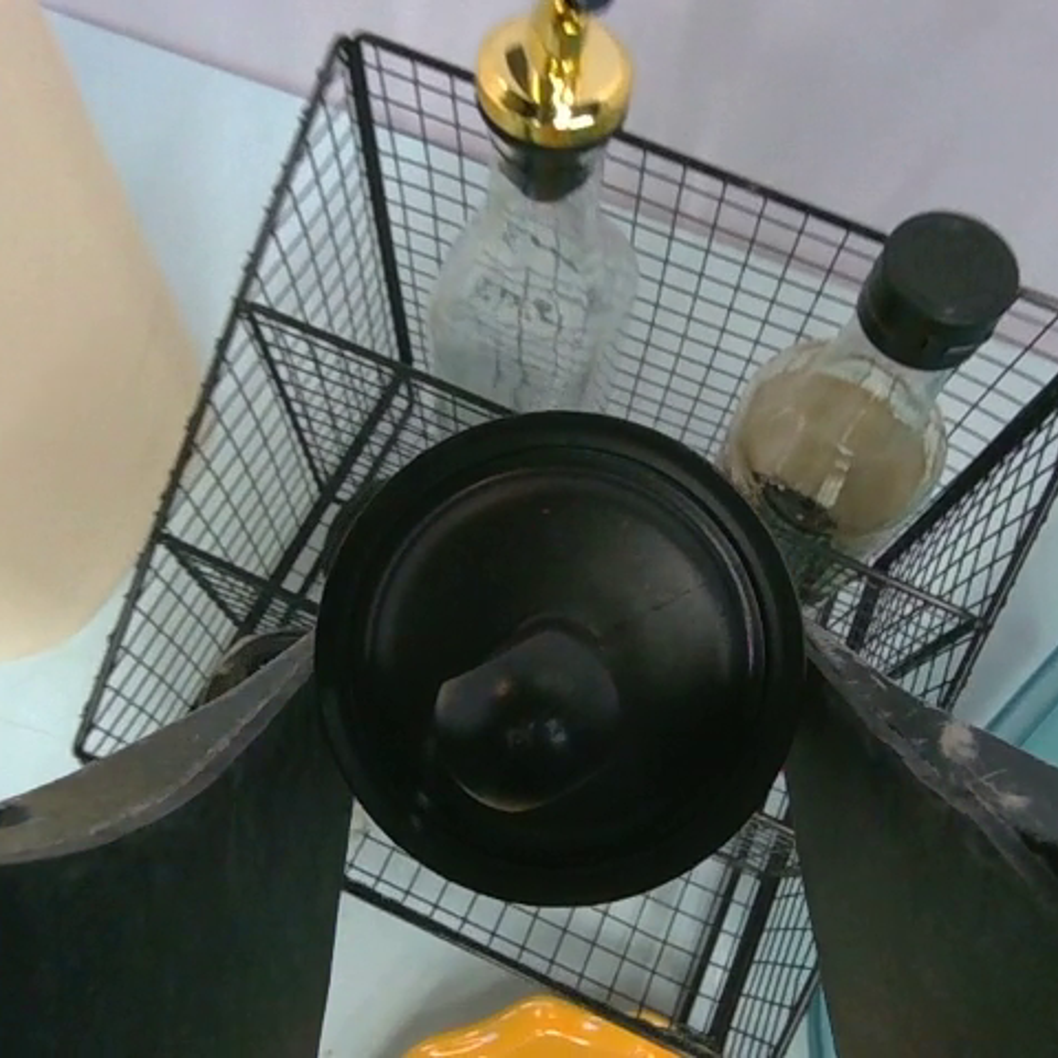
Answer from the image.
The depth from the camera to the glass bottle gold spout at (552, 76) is 20.6 centimeters.
